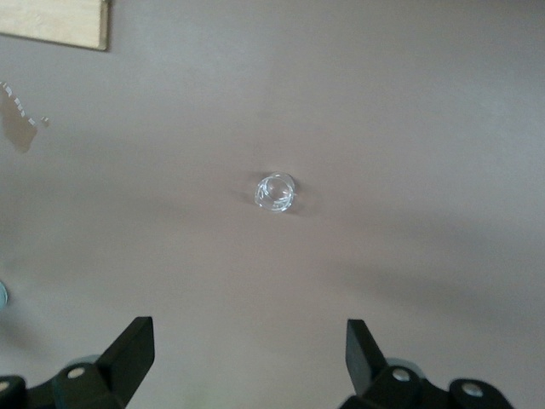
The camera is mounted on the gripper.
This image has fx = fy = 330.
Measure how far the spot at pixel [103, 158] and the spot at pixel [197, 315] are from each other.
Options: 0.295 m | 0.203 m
0.295 m
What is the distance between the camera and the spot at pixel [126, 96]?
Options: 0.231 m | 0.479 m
0.479 m
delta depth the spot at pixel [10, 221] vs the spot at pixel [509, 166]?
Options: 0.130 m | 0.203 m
0.130 m
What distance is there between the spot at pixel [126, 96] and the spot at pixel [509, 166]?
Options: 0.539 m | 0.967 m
0.539 m
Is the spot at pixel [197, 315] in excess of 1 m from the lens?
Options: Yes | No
No
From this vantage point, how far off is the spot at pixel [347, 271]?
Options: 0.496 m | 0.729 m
0.496 m
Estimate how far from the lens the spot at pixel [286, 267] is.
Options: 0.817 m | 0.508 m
0.508 m
